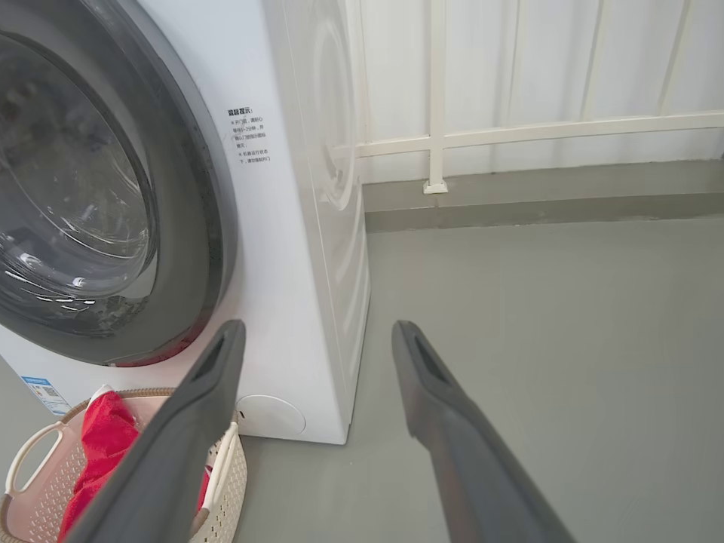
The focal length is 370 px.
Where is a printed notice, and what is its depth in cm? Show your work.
Pixel: (248, 127)
Endpoints: (244, 107), (254, 164)
Span in pixels = √((254 − 244)² + (164 − 107)²) = 58 px
Actual span ≈ 4.5 cm
Distance = focal length × actual span / span in pixels = 370 × 4.5 / 58 = 28.7 cm
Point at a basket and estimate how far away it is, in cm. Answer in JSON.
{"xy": [30, 511], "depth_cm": 43.9}
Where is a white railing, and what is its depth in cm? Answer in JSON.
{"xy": [559, 129], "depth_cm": 92.2}
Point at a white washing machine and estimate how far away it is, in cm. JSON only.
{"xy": [100, 142], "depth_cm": 36.1}
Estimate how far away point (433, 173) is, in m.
1.019
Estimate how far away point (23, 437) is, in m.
0.659
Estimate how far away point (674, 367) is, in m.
0.544
